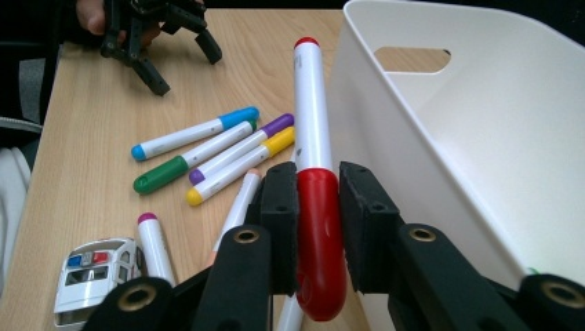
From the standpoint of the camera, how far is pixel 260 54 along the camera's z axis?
1.448 feet

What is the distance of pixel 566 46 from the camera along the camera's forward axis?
23.1 centimetres

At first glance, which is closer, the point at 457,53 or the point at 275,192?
the point at 275,192

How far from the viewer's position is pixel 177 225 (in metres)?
0.24

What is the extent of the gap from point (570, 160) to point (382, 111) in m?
0.19

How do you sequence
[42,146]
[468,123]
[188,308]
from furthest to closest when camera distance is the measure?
[468,123] > [42,146] > [188,308]

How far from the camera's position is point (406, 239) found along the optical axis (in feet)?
0.22

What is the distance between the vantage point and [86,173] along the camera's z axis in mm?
263

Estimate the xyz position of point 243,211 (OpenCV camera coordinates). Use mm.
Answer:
(-40, 38, 245)

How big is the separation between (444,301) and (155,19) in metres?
0.40

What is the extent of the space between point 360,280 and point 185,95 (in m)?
0.33

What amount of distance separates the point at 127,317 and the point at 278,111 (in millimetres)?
322

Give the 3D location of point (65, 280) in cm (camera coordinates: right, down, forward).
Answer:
(-12.8, 6.5, 16.9)

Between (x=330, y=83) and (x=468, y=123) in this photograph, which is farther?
(x=468, y=123)

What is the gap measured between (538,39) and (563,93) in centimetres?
5.0

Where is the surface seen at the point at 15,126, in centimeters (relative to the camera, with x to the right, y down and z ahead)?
(-30.9, -4.4, 33.4)

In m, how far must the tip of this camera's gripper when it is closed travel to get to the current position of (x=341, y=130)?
0.12

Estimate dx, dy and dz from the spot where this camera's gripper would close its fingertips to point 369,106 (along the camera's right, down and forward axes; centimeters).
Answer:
(3.6, -4.1, 6.4)

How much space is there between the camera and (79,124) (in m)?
0.30

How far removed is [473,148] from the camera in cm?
31.5

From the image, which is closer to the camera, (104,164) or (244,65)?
(104,164)

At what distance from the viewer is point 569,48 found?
0.23 metres

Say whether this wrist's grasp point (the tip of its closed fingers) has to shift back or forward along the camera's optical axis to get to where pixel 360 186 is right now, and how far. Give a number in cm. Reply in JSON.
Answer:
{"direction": "back", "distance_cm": 2.9}

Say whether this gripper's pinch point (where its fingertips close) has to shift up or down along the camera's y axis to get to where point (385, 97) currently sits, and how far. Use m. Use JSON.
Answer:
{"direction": "up", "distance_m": 0.042}

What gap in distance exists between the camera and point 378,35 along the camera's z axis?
0.25m

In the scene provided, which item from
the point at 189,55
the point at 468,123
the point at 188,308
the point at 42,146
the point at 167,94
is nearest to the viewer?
the point at 188,308

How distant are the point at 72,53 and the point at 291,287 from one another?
446 millimetres
